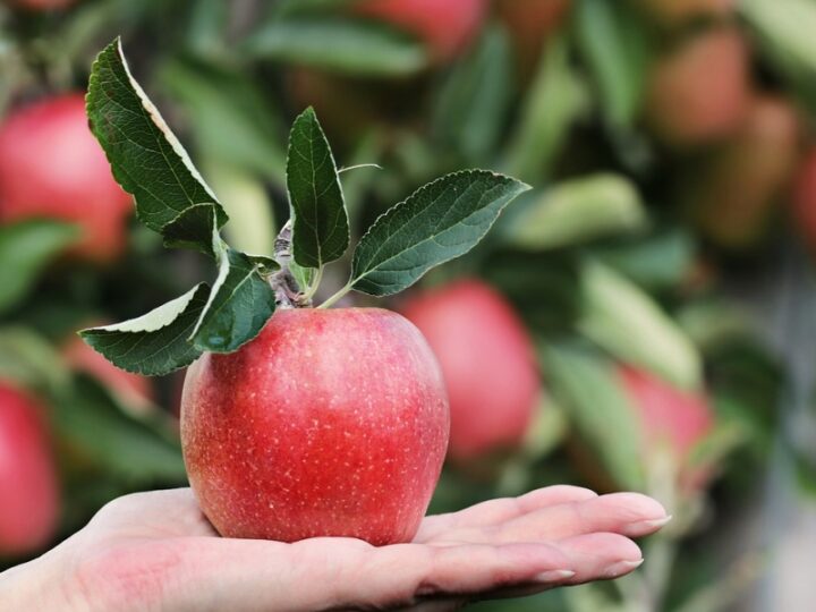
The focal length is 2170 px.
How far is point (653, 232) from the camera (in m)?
1.082
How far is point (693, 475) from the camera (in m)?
1.020
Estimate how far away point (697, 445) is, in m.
1.002
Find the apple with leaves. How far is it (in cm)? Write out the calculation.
Location: (286, 354)
Endpoints: (116, 41), (388, 541)
Apparent span = √((388 − 116)² + (541 − 41)²) = 569 px
Real span ≈ 15.4 cm
Depth = focal length × real span ÷ apparent span = 2170 × 15.4 ÷ 569 = 58.7 cm
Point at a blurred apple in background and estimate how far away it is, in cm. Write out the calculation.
Location: (479, 364)
Endpoints: (455, 282), (504, 448)
Apparent span = √((504 − 455)² + (448 − 282)²) = 173 px
Real span ≈ 7.5 cm
Depth = focal length × real span ÷ apparent span = 2170 × 7.5 ÷ 173 = 94.1 cm
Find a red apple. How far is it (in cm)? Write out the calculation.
Location: (317, 428)
Endpoints: (186, 458), (447, 399)
Apparent span = √((447 − 186)² + (458 − 399)²) = 268 px
Real span ≈ 7.3 cm
Depth = focal length × real span ÷ apparent span = 2170 × 7.3 ÷ 268 = 59.1 cm
